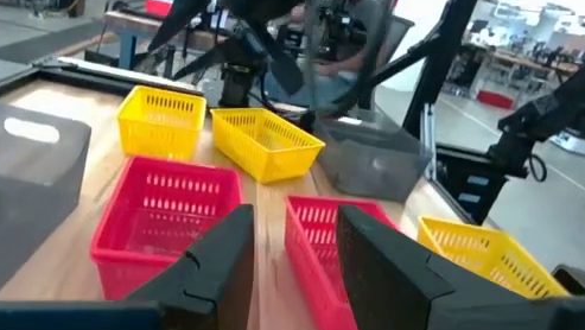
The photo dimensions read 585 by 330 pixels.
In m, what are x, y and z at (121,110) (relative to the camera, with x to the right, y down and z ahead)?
(-0.228, -0.072, 0.494)

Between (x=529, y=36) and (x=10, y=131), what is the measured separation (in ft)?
15.020

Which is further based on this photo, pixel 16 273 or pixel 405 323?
pixel 16 273

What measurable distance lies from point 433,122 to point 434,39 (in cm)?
16.4

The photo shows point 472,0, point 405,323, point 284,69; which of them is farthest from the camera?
point 472,0

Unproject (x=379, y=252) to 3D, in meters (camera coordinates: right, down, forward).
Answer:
(0.017, 0.017, 0.079)

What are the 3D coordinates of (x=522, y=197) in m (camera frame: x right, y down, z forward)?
(1.951, 0.276, 3.404)

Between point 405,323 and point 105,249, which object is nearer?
point 405,323

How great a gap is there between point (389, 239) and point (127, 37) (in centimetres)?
178.7

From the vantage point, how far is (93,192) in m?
0.413

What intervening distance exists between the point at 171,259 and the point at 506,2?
4511 millimetres

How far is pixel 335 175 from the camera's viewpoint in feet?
1.945

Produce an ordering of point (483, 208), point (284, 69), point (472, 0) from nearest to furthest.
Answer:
point (284, 69), point (472, 0), point (483, 208)

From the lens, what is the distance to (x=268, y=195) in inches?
20.21

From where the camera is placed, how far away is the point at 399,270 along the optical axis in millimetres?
71

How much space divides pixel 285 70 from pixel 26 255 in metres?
0.272

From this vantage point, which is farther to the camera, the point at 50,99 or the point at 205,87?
the point at 205,87

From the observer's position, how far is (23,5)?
409.5 centimetres

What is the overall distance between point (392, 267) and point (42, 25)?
15.743ft

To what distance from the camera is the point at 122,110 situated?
0.502 metres

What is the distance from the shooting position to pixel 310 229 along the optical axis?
0.427 m

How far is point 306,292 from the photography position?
0.348 meters

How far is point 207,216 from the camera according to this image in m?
0.415
